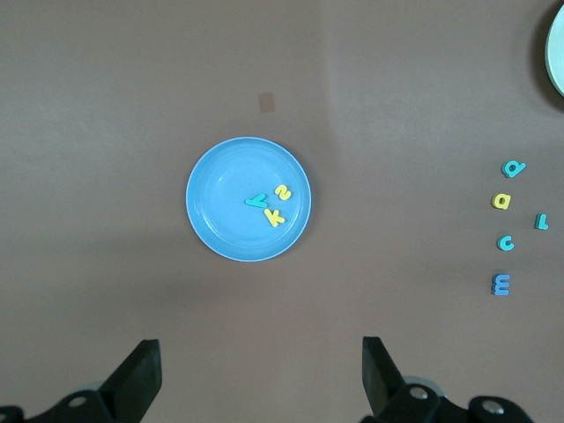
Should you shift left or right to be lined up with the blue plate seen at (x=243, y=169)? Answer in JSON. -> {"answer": "left"}
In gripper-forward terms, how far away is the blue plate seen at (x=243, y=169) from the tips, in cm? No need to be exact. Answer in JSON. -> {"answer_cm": 40}
